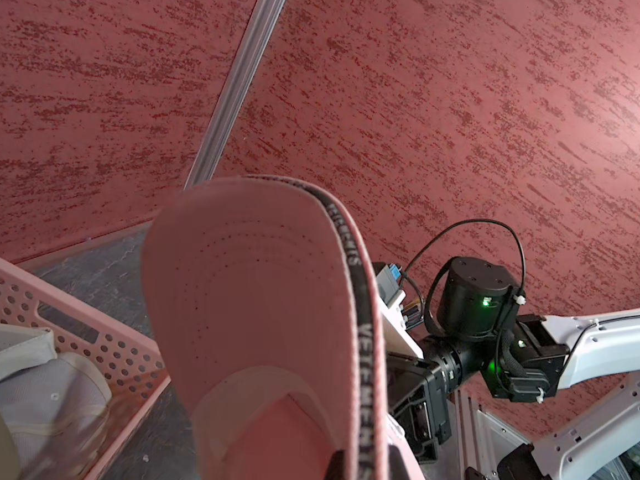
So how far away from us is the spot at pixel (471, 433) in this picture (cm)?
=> 72.7
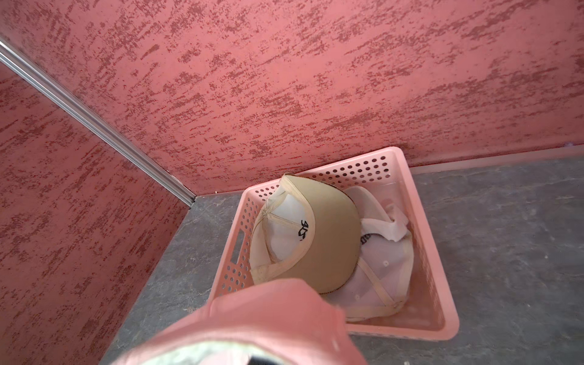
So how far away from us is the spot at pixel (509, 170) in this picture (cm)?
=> 32.0
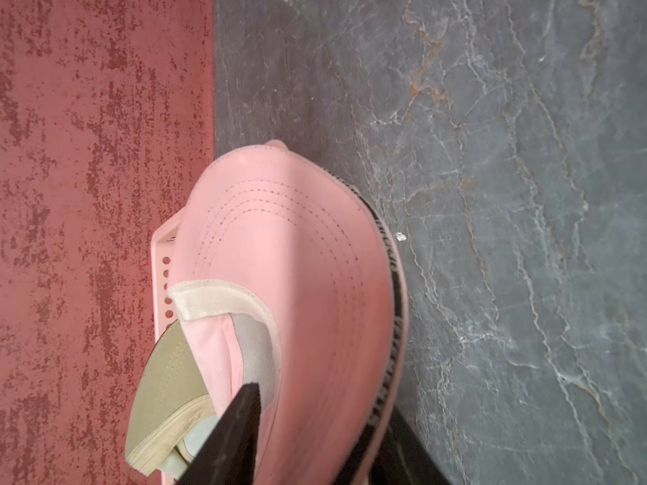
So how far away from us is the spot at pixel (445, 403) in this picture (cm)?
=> 17.3
